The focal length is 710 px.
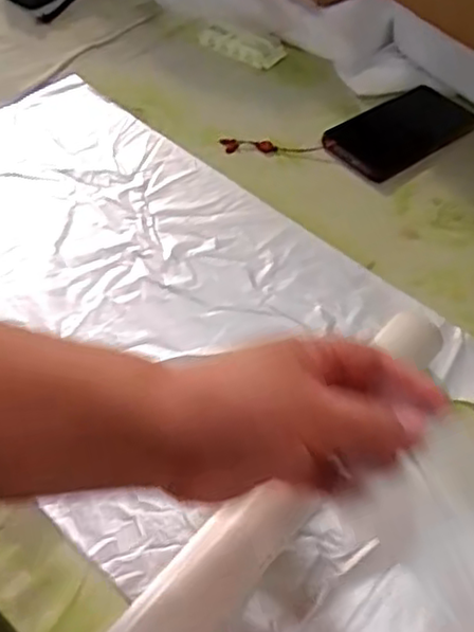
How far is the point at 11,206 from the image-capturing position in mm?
584

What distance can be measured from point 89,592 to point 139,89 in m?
0.51

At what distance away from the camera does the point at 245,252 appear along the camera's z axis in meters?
0.59

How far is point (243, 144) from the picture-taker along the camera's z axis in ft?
2.19

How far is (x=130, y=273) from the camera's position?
55.3cm

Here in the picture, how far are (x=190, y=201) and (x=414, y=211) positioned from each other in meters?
0.20

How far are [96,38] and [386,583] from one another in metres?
0.62

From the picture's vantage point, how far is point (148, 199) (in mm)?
610

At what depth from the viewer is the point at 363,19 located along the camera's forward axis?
0.79m

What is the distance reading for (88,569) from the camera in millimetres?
413

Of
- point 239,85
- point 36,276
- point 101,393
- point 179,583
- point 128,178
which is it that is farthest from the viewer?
point 239,85

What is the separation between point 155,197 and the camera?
0.61 meters

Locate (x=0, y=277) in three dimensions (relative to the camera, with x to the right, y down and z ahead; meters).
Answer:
(-0.182, -0.030, 0.536)

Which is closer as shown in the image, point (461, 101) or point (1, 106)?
point (1, 106)

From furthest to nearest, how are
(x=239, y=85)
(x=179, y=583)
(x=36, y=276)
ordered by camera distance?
(x=239, y=85) > (x=36, y=276) > (x=179, y=583)

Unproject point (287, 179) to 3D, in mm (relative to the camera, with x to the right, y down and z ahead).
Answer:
(47, -128, 654)

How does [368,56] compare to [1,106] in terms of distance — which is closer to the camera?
[1,106]

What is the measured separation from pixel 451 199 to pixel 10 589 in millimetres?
482

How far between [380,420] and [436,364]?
0.20 meters

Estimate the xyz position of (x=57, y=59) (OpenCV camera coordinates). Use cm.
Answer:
(-19.4, -27.7, 73.2)

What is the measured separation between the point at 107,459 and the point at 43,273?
0.833 feet

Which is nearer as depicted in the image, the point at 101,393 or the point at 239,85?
the point at 101,393

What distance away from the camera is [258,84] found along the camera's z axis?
0.73 metres
